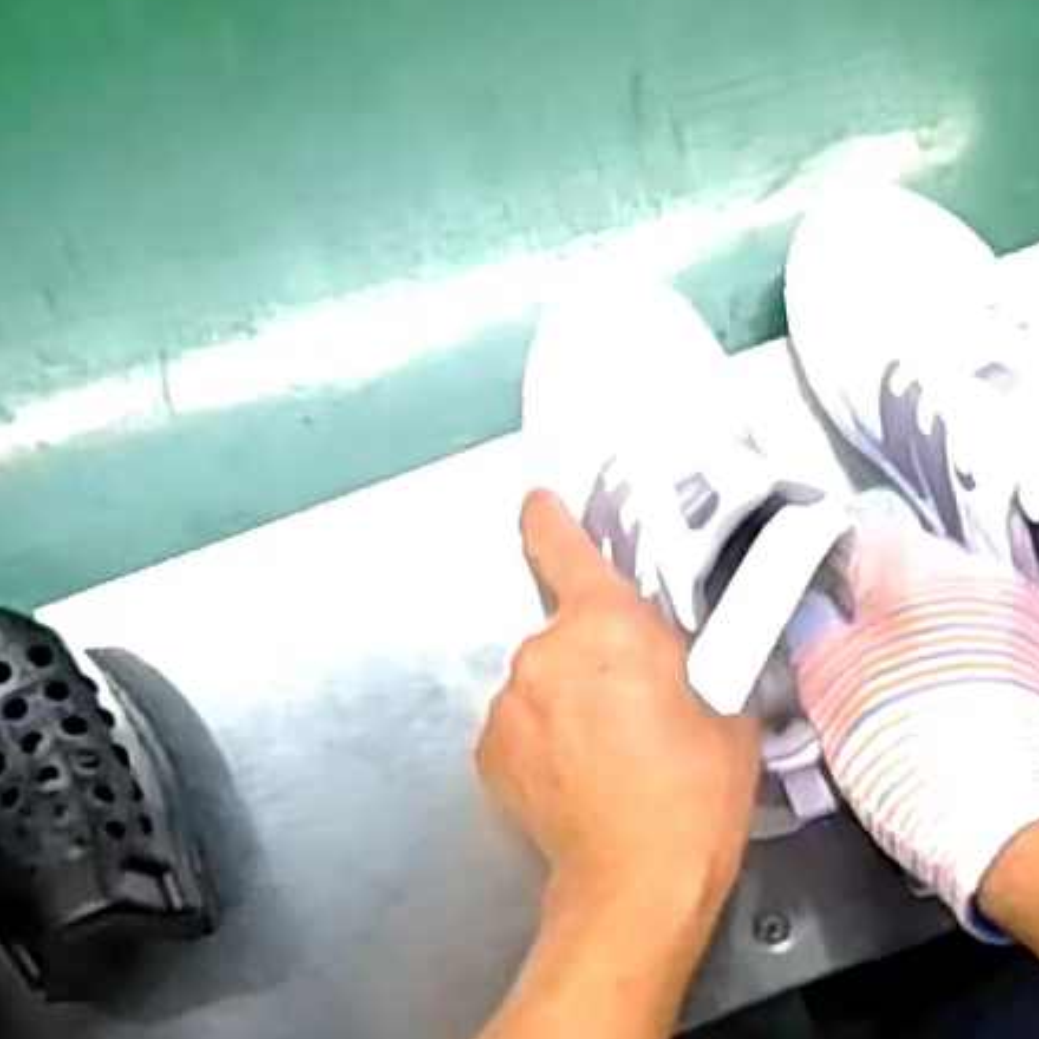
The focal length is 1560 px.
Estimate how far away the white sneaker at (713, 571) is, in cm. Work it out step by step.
Edge pixels: (521, 397), (832, 798)
Physical size parallel to the image plane ≈ 17.9 cm
Size in pixels = √((832 − 521)² + (798 − 397)²) = 507 px
Depth = focal length × physical size ÷ size in pixels = 1560 × 17.9 ÷ 507 = 55.1 cm
